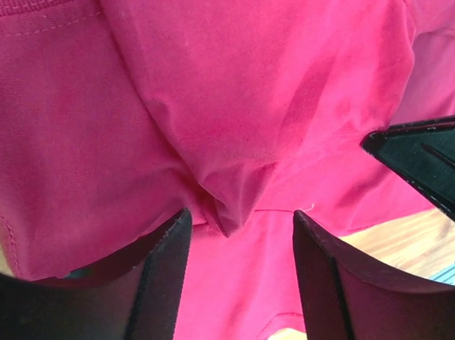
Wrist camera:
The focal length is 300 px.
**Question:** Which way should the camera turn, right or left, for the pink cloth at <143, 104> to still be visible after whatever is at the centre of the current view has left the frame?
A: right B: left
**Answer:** B: left

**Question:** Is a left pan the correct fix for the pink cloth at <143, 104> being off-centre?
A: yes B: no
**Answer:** A: yes

